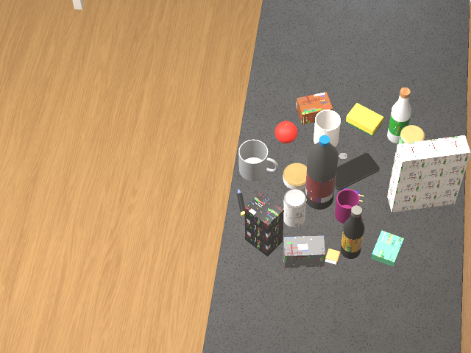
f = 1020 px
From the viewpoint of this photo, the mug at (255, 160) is 3.2 m away.
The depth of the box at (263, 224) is 2.9 m.
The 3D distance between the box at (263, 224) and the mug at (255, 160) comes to 0.4 m.
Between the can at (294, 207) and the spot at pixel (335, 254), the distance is 0.2 m.
